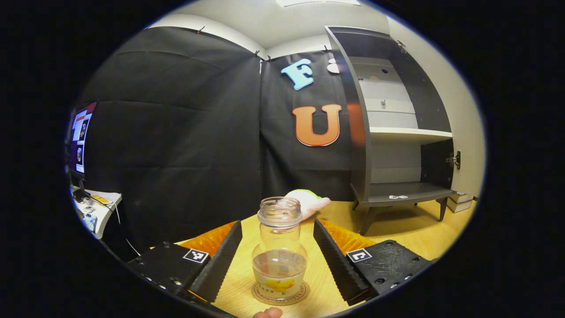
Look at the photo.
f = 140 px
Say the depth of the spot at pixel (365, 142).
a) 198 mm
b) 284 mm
b
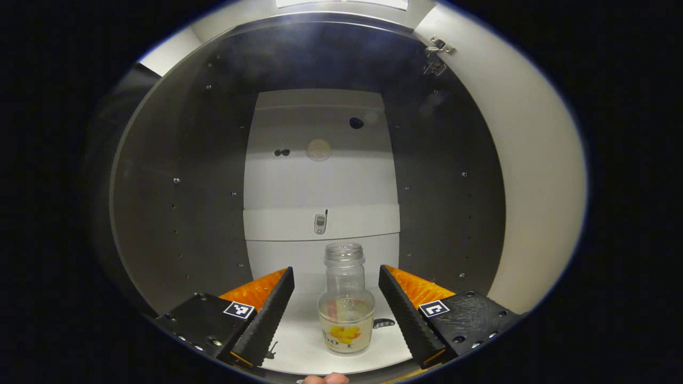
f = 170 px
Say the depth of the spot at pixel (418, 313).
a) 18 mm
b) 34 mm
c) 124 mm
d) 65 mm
d
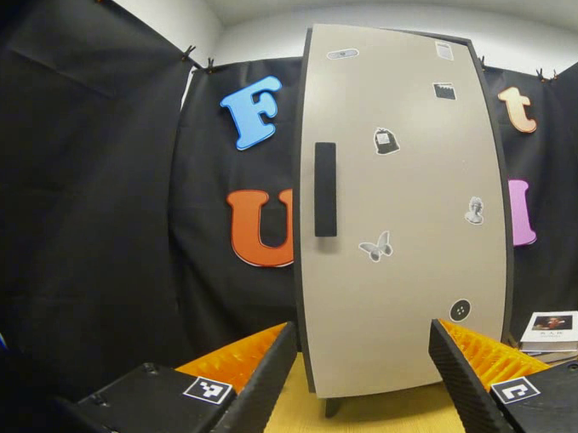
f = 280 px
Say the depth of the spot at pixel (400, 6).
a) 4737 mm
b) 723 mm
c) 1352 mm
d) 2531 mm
c
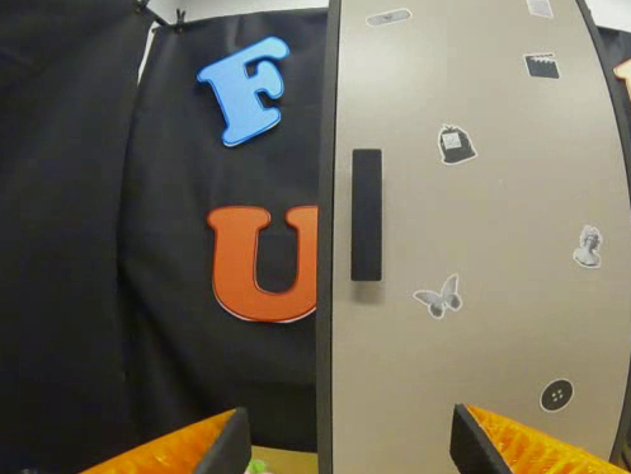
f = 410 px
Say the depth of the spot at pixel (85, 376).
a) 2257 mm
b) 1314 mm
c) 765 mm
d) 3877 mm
c
